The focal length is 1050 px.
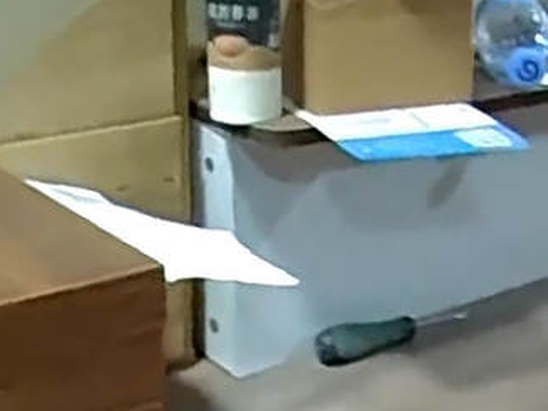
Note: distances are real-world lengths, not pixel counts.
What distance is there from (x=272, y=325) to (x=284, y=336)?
0.015 m

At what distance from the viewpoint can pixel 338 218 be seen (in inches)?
39.61

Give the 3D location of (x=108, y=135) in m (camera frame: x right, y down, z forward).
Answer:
(-0.136, -0.058, 0.863)

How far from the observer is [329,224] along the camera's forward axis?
39.66 inches

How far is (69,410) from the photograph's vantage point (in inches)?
22.19

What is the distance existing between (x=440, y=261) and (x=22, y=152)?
0.499 m

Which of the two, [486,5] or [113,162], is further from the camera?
[486,5]

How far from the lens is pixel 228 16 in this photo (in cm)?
81.7

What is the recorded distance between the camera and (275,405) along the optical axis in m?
0.919

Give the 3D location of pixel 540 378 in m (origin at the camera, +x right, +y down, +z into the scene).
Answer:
(0.240, 0.156, 0.939)

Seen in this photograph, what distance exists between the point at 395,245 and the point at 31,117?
1.375 ft

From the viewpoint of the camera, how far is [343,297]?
3.651 ft

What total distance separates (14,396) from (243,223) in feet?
1.437

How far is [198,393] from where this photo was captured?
3.043ft

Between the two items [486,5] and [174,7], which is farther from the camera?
[486,5]

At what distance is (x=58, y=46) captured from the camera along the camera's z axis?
0.829 m

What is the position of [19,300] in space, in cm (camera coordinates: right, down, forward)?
(-13.0, 4.9, 53.1)

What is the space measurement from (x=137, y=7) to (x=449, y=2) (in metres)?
0.257

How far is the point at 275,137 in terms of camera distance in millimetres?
847

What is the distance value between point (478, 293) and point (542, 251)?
0.086m
